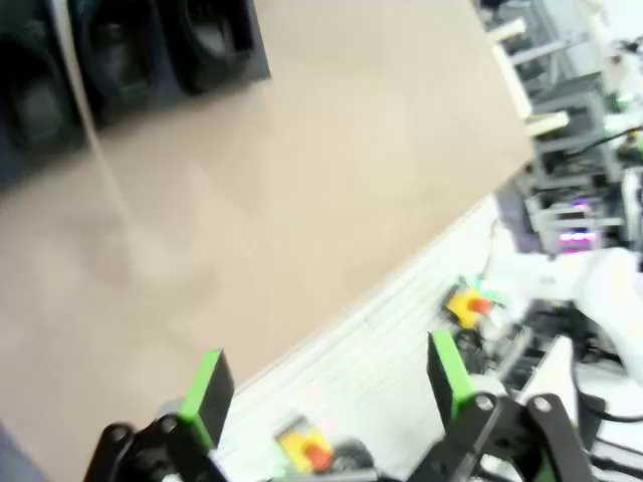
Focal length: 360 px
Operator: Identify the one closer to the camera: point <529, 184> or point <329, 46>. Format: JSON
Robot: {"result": "point <329, 46>"}
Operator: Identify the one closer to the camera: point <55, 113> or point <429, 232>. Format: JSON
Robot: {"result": "point <55, 113>"}
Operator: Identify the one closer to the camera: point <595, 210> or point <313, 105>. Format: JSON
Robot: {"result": "point <313, 105>"}
